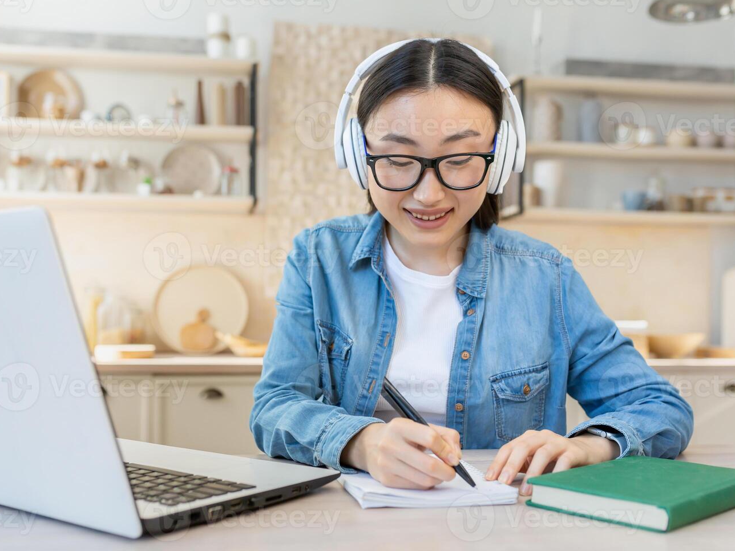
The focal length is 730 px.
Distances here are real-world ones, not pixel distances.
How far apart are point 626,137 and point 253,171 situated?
1741mm

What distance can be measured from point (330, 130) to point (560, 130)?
1.07 meters

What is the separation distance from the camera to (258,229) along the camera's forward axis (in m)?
3.35

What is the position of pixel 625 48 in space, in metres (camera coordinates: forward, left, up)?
(3.64, -1.28, 1.13)

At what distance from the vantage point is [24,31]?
321 cm

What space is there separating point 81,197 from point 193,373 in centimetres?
92

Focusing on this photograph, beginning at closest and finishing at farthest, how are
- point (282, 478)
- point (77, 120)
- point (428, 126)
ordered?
point (282, 478) < point (428, 126) < point (77, 120)

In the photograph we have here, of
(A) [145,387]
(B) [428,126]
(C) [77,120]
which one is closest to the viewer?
(B) [428,126]

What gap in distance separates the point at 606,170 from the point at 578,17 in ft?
2.51

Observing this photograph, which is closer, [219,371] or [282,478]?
[282,478]

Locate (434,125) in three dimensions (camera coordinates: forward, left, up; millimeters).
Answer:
(1194, -109, 244)

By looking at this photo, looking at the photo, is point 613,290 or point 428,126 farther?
point 613,290

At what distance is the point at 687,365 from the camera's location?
2909 millimetres

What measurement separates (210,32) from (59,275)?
2.85 metres

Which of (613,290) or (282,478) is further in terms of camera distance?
(613,290)

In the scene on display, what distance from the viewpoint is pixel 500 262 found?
56.2 inches

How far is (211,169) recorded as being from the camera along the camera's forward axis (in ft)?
10.8

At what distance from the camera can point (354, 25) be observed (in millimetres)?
3423

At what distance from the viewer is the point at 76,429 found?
608 millimetres

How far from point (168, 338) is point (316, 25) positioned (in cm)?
156

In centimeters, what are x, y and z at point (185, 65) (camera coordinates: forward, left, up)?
(319, 79, 92)

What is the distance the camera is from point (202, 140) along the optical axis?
328cm

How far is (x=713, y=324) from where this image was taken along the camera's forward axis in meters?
3.61
